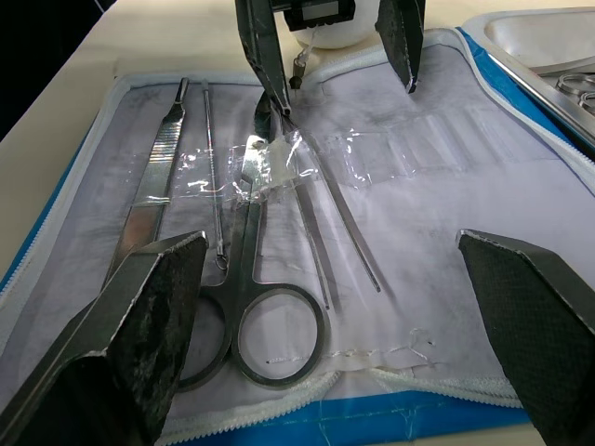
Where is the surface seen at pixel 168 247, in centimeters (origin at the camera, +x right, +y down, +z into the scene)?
(-3.1, 0.7, 8.9)

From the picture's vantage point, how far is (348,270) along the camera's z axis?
98mm

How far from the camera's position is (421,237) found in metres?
0.105

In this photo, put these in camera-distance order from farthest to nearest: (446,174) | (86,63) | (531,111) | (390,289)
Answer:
(86,63)
(531,111)
(446,174)
(390,289)

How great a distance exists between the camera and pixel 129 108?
151 millimetres

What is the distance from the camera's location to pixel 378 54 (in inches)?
6.57

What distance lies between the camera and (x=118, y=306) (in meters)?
0.061

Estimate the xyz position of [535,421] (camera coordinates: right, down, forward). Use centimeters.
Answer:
(4.6, 3.9, 6.9)

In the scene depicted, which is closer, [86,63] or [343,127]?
[343,127]

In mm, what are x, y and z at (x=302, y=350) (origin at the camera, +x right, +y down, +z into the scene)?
(1, 30, 85)

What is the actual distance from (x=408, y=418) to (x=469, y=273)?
0.038 metres

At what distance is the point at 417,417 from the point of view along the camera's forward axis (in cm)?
7.6

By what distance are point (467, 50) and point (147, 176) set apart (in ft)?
0.478

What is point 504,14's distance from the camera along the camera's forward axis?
210mm

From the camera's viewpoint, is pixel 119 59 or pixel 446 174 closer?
pixel 446 174

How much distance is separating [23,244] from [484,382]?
0.428 ft

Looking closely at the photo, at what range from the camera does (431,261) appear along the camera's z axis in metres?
0.100

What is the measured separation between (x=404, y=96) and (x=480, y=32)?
8.3 cm

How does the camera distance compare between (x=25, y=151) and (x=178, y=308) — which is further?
(x=25, y=151)

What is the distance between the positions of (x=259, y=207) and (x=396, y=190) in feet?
0.144

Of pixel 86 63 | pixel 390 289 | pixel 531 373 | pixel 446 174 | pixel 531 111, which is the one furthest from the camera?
pixel 86 63

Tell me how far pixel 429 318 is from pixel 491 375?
0.017m

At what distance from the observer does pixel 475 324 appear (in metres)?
0.087
